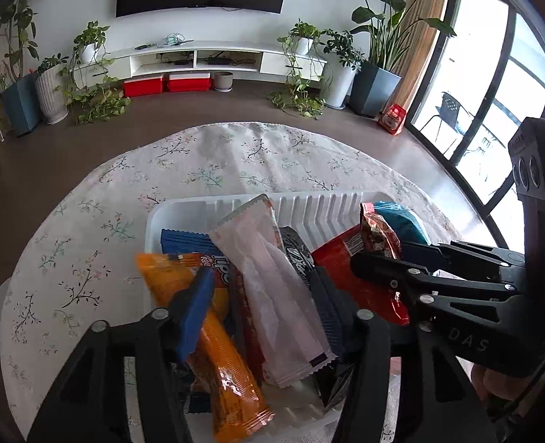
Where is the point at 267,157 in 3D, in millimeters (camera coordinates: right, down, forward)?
(-6, -87, 293)

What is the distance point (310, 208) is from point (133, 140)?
1193 mm

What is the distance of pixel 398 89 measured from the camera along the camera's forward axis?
177.9 cm

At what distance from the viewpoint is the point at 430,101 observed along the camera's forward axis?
72.64 inches

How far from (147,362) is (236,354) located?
6.2 centimetres

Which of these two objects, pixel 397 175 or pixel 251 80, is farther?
pixel 251 80

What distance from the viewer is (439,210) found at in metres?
0.326

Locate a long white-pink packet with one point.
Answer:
[268, 279]

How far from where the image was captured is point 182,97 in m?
1.382

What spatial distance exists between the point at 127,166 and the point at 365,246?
0.930 ft

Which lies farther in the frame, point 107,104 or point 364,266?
point 107,104

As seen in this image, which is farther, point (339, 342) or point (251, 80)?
point (251, 80)

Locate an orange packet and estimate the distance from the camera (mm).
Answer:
[212, 343], 96 mm

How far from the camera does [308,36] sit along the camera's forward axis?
1.232 meters

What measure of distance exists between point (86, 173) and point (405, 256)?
48.55 inches

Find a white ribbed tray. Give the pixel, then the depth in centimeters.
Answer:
[304, 201], 21.9 centimeters

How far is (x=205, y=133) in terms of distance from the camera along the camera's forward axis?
298 millimetres

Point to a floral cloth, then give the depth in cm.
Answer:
(233, 158), 27.4 cm

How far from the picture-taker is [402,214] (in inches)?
6.62

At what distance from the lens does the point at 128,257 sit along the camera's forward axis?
0.551 ft

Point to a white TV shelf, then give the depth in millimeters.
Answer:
(197,55), 1282 millimeters

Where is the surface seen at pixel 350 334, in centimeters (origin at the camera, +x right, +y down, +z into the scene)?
(2.8, 4.0, 6.8)
